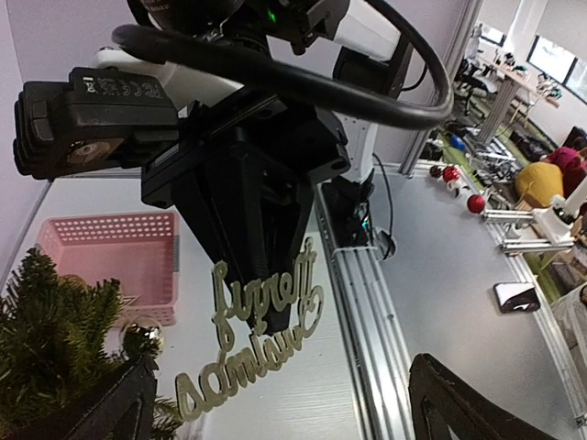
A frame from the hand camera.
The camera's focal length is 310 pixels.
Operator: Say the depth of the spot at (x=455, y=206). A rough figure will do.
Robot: About 0.85 m.
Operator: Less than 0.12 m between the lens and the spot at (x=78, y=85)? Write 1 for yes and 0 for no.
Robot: 1
